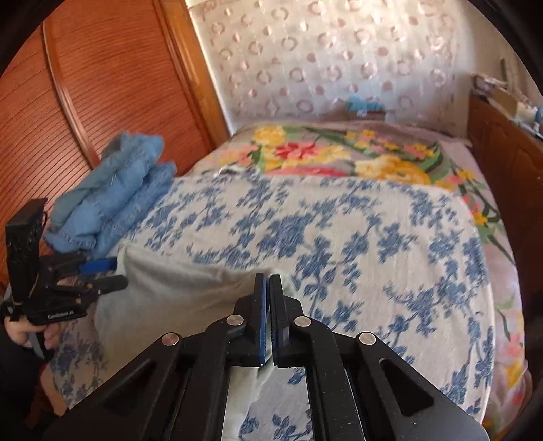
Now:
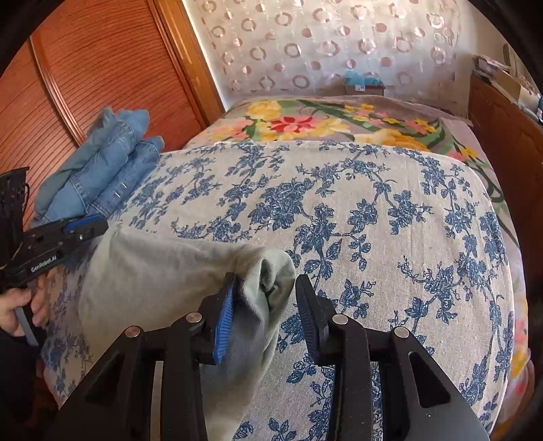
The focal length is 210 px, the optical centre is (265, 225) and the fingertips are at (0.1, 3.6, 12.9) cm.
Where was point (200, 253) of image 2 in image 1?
[212, 277]
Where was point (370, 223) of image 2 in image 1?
[362, 253]
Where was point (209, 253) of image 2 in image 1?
[220, 278]
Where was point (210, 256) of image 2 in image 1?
[221, 280]
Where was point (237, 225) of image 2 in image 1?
[247, 253]
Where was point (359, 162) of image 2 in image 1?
[355, 197]
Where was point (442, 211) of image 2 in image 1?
[427, 240]
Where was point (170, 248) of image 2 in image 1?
[184, 273]
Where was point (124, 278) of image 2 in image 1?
[143, 295]
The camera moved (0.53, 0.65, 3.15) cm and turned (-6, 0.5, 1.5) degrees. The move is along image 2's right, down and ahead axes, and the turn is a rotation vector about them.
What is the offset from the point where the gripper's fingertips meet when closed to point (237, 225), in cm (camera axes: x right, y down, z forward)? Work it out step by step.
Match in image 1: (247, 253)
Lens distortion: small
Corrected for the turn = (247, 253) rotated by (6, -0.5, -1.5) degrees = (246, 231)
Shift in x = 246 - 237 = 9 px, too small to triangulate
Estimated depth ≈ 19.5 cm
Right of the camera = (x - centre x) * depth / focal length = (237 - 265) * 19.5 / 210 = -2.6 cm
Down from the camera = (y - centre y) * depth / focal length = (225 - 225) * 19.5 / 210 = 0.0 cm
From the fingertips = (right, down, depth) - fingertips = (-2.6, 0.0, 19.5) - (0.1, 3.6, 12.9) = (-2.7, -3.6, 6.6) cm
Would closing now pinch that exact spot? no
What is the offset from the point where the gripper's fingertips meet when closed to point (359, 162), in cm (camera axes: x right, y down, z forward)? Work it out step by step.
Match in image 1: (355, 197)
Lens distortion: too large to triangulate
Estimated depth ≈ 20.7 cm
Right of the camera ≈ 10.3 cm
Down from the camera ≈ -6.9 cm
From the fingertips = (right, down, depth) - fingertips = (10.3, -6.9, 20.7) - (0.1, 3.6, 12.9) = (10.2, -10.5, 7.8) cm
Would closing now pinch that exact spot? no
